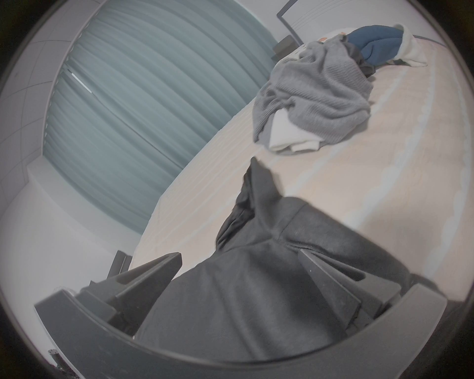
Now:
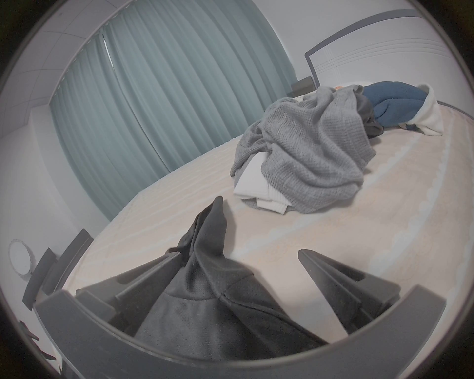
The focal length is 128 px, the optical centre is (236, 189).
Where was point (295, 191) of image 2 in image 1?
[324, 125]
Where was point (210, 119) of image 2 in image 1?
[206, 106]
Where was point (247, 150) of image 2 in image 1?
[265, 112]
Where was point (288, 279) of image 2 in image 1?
[345, 187]
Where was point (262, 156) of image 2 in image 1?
[283, 111]
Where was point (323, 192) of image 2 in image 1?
[345, 120]
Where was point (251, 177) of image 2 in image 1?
[282, 129]
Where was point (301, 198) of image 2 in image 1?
[330, 129]
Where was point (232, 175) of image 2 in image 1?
[256, 140]
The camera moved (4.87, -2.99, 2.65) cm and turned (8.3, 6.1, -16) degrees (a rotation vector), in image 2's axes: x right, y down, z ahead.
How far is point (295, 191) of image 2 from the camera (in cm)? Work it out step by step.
In image 1: (324, 125)
Lens distortion: too large to triangulate
Estimated depth ≈ 11.8 cm
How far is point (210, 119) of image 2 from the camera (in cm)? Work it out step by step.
In image 1: (206, 106)
Lens distortion: too large to triangulate
Estimated depth ≈ 115.5 cm
